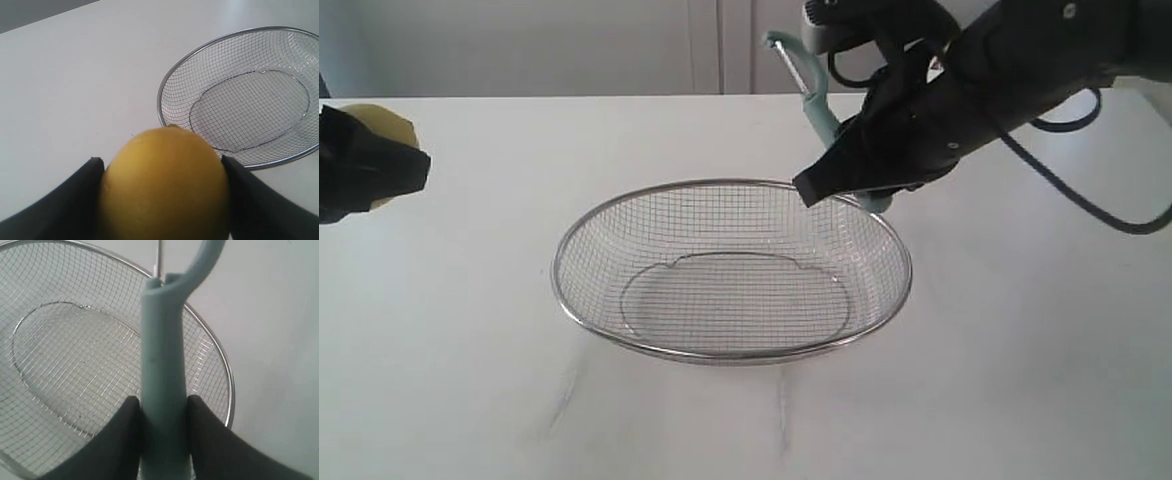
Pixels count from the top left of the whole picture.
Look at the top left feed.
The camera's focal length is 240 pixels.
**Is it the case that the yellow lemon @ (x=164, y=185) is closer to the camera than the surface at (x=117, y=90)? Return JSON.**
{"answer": true}

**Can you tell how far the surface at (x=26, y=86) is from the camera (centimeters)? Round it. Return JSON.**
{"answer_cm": 46}

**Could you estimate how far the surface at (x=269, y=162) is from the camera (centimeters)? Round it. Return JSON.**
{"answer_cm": 30}

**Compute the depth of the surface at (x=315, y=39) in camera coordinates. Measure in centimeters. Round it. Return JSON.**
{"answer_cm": 39}

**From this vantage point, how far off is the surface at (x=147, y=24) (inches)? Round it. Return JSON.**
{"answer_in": 21}

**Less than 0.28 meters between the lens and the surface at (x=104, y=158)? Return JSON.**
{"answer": false}

